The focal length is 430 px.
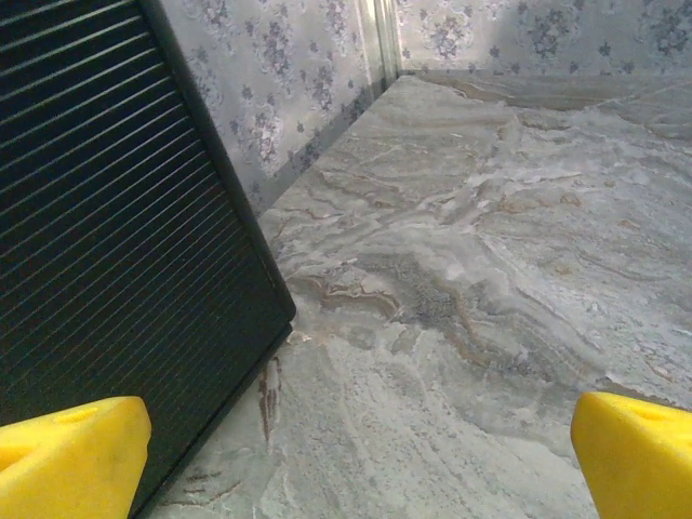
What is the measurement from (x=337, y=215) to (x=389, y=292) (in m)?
0.10

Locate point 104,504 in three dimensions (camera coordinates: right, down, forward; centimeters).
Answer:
(-4.7, 4.6, 7.9)

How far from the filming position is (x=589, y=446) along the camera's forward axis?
3.38 inches

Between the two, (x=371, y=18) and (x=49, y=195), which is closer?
(x=49, y=195)

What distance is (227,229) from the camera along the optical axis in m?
0.20

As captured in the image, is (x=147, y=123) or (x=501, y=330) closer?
(x=147, y=123)

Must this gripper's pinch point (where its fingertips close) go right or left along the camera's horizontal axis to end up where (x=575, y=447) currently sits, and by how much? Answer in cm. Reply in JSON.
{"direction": "right", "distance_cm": 4.8}

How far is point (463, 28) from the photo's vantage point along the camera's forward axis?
0.50 meters

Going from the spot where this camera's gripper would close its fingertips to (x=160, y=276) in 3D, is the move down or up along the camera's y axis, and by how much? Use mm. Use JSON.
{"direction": "up", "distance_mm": 29}

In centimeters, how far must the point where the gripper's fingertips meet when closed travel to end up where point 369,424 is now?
13.2

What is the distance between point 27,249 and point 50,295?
0.056ft

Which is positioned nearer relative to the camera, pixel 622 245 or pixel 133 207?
pixel 133 207

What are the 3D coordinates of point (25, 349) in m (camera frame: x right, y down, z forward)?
(-0.104, 0.028, 0.133)

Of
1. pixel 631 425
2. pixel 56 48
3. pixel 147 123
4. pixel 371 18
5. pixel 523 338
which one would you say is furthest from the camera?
pixel 371 18

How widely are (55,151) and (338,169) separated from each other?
0.961 ft

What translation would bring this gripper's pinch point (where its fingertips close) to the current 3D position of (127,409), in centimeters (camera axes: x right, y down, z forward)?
(-4.7, -0.4, -0.6)

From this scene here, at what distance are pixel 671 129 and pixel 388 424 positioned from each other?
0.34m

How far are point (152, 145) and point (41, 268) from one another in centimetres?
5.6

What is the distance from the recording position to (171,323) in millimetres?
180

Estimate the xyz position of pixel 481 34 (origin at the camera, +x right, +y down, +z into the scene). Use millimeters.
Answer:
(154, -266, 496)

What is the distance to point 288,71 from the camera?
43.3cm

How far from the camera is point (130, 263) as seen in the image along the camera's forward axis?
15.7 centimetres

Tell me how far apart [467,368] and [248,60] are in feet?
1.08

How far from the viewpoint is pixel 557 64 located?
0.48 m

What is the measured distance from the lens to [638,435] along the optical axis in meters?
0.07

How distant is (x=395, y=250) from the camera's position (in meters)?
0.31

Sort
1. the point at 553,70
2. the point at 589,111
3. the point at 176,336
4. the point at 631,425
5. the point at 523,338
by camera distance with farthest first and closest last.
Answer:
the point at 553,70, the point at 589,111, the point at 523,338, the point at 176,336, the point at 631,425
